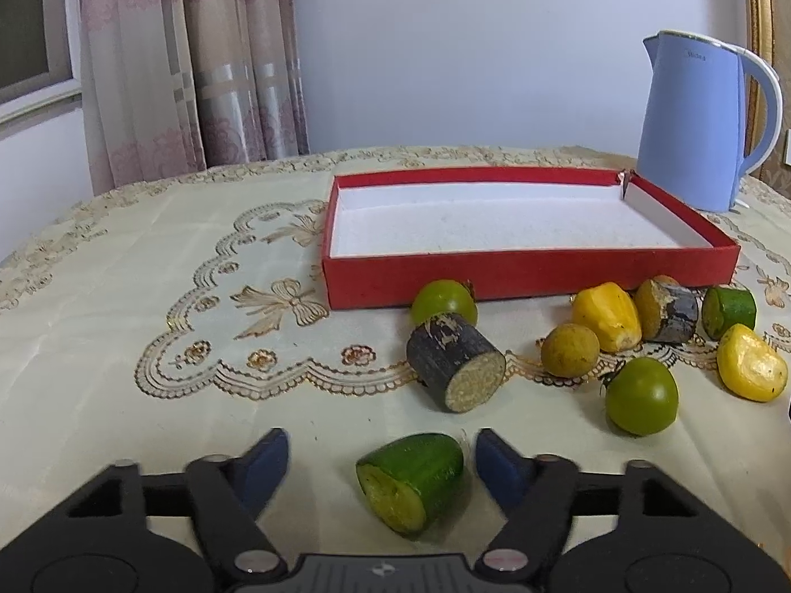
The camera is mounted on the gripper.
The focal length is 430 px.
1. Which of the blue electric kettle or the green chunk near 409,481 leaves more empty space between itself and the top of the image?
the green chunk
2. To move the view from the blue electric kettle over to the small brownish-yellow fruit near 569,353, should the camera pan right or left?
left
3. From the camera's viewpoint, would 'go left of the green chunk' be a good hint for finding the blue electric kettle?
no
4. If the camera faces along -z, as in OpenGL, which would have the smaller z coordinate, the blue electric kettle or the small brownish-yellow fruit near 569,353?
the blue electric kettle
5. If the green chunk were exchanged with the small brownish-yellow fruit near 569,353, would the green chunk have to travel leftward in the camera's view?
no
